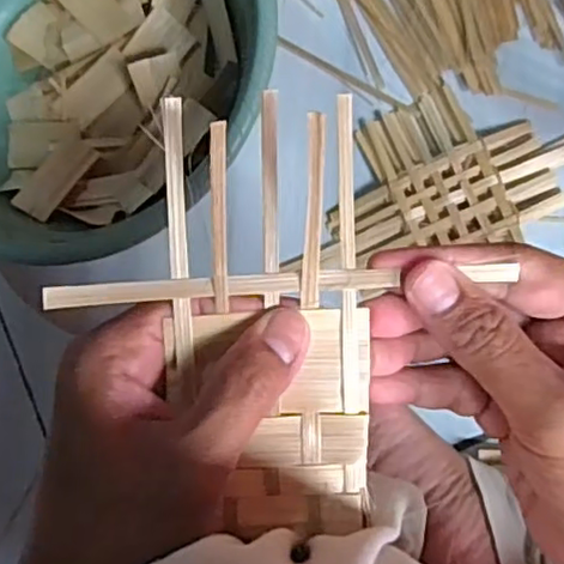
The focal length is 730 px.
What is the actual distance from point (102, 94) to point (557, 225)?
0.351 metres

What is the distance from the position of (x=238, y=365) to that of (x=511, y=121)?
378 mm

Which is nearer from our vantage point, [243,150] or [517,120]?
[243,150]

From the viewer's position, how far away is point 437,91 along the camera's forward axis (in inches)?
21.41

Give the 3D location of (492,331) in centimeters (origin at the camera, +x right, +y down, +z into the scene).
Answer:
(6.7, 1.6, 23.8)

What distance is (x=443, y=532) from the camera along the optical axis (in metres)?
0.475

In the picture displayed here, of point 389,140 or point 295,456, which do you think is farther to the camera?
point 389,140

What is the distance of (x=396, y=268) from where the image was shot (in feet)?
0.825

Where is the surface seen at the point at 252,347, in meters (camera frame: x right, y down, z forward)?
(-0.010, 0.021, 0.239)

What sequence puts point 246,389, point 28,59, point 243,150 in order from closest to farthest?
point 246,389, point 243,150, point 28,59

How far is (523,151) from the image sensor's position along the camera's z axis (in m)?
0.536

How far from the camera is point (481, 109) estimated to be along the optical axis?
0.536 metres

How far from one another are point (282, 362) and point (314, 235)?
1.70 inches

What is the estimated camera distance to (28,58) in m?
0.583

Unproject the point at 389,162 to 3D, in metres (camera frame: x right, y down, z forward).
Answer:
(0.079, -0.089, 0.544)

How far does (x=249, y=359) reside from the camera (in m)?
0.235

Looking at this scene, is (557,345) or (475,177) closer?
(557,345)

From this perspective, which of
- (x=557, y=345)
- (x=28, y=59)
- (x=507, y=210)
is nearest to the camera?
(x=557, y=345)

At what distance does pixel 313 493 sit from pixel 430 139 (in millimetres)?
346

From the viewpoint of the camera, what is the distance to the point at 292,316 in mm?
249

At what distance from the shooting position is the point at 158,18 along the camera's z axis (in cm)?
54.9

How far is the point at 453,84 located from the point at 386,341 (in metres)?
0.340

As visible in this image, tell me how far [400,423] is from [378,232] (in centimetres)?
13.9
